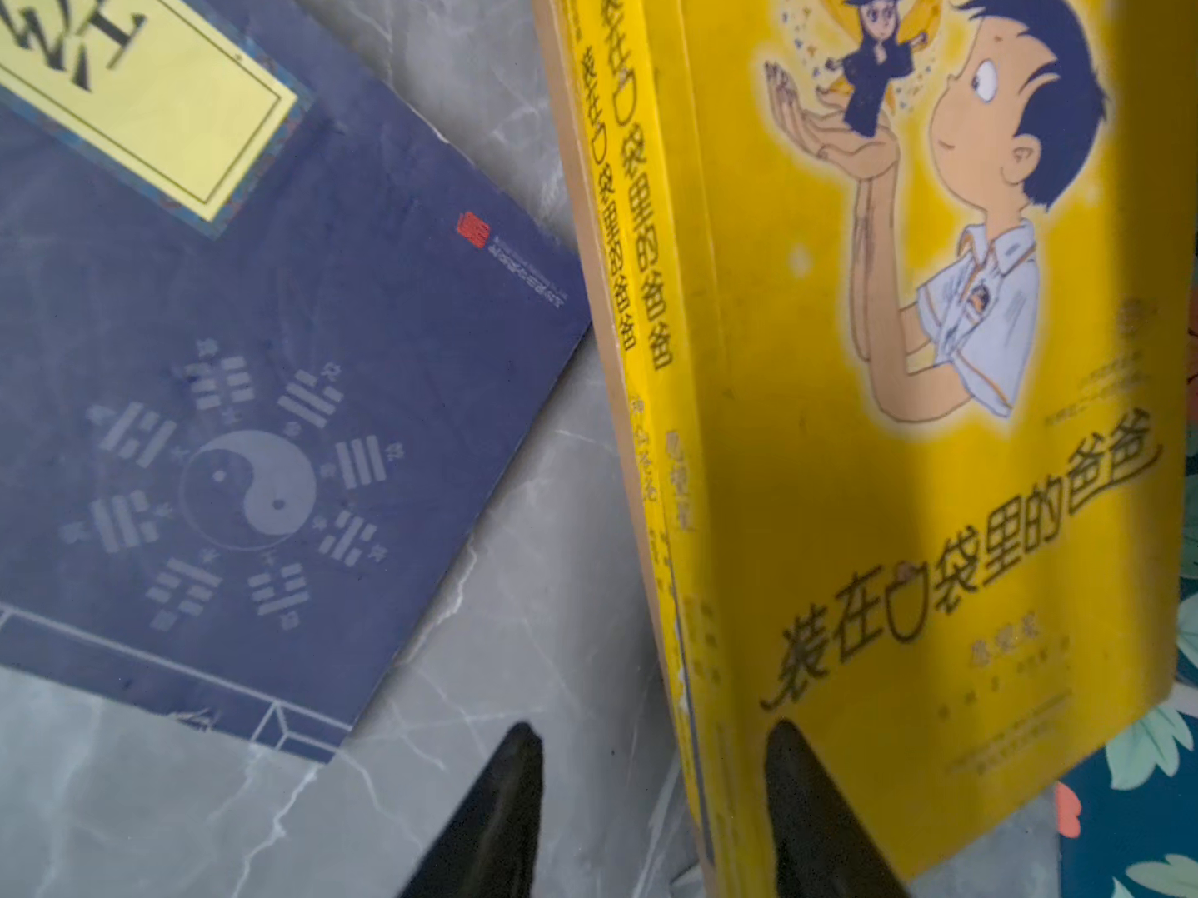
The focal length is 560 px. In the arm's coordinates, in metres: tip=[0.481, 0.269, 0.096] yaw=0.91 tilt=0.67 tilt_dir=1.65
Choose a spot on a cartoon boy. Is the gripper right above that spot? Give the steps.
Cartoon boy: pixel (1020, 111)
Where the gripper would land: (507, 613)
Offset right in the picture ≈ 0.085 m
Offset up in the picture ≈ 0.113 m
Picture right, in the arm's axes = (cos(yaw), sin(yaw)) = (cos(0.91), sin(0.91)) = (0.614, 0.790)
Picture up, in the arm's axes = (-sin(yaw), cos(yaw)) = (-0.790, 0.614)
Move = offset right * picture right + offset up * picture up = 0.085 * (0.614, 0.790) + 0.113 * (-0.790, 0.614) = (-0.037, 0.137) m
Target = tip + move = (0.481, 0.269) + (-0.037, 0.137) = (0.444, 0.406) m
Length of the move = sqrt((-0.037)^2 + 0.137^2) = 0.142 m
Lined up (within 0.02 m)? 0.142 >= 0.02, so no
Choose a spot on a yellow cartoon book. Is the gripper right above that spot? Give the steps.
Yellow cartoon book: pixel (881, 146)
Where the gripper would land: (507, 613)
Offset right in the picture ≈ 0.049 m
Offset up in the picture ≈ 0.100 m
Picture right, in the arm's axes = (cos(yaw), sin(yaw)) = (cos(0.91), sin(0.91)) = (0.614, 0.790)
Picture up, in the arm's axes = (-sin(yaw), cos(yaw)) = (-0.790, 0.614)
Move = offset right * picture right + offset up * picture up = 0.049 * (0.614, 0.790) + 0.100 * (-0.790, 0.614) = (-0.049, 0.100) m
Target = tip + move = (0.481, 0.269) + (-0.049, 0.100) = (0.432, 0.369) m
Length of the move = sqrt((-0.049)^2 + 0.100^2) = 0.111 m
Lined up (within 0.02 m)? 0.111 >= 0.02, so no
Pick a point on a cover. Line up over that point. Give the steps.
Cover: pixel (197, 330)
Where the gripper would land: (507, 613)
Offset right in the picture ≈ -0.066 m
Offset up in the picture ≈ 0.068 m
Picture right, in the arm's axes = (cos(yaw), sin(yaw)) = (cos(0.91), sin(0.91)) = (0.614, 0.790)
Picture up, in the arm's axes = (-sin(yaw), cos(yaw)) = (-0.790, 0.614)
Move = offset right * picture right + offset up * picture up = -0.066 * (0.614, 0.790) + 0.068 * (-0.790, 0.614) = (-0.094, -0.010) m
Target = tip + move = (0.481, 0.269) + (-0.094, -0.010) = (0.387, 0.259) m
Length of the move = sqrt((-0.094)^2 + (-0.010)^2) = 0.095 m
Lined up to begin with (within 0.02 m)? 0.095 >= 0.02, so no
